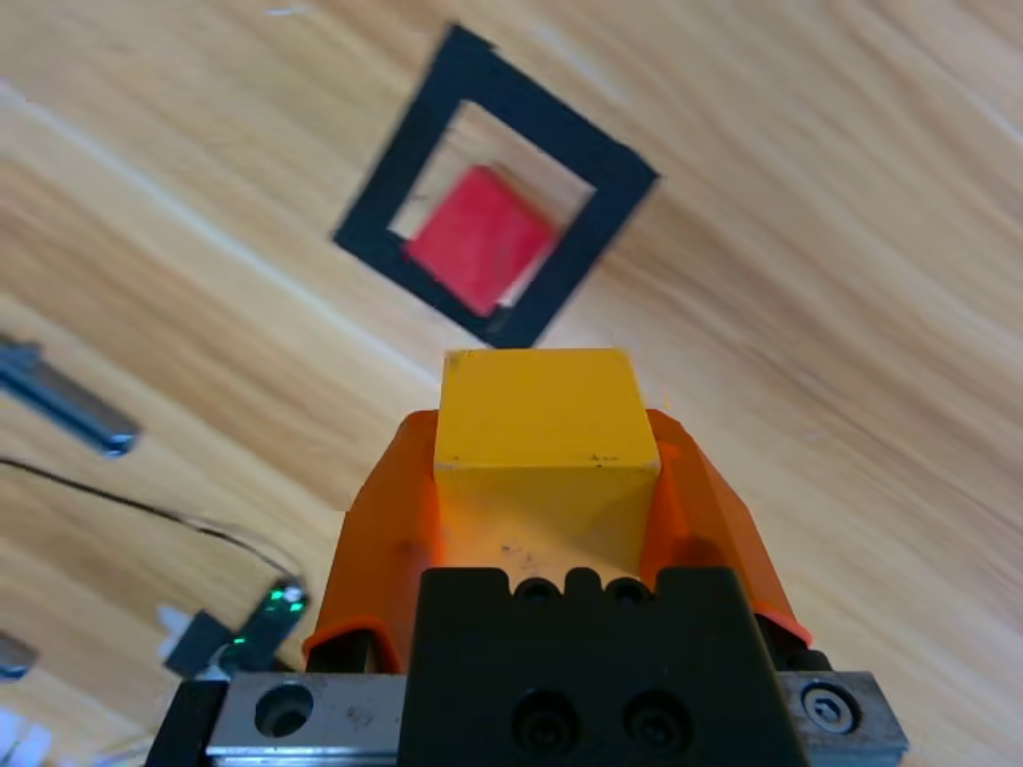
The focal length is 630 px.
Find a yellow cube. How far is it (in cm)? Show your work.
Pixel: (545, 454)
Endpoints: (435, 468), (659, 465)
Apparent size = √((659 − 435)² + (468 − 465)²) = 224 px
Real size ≈ 4.2 cm
Distance from the camera = focal length × real size ÷ apparent size = 630 × 4.2 ÷ 224 = 11.8 cm
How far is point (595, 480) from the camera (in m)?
0.120
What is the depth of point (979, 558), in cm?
29.2
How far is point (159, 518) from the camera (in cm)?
34.1
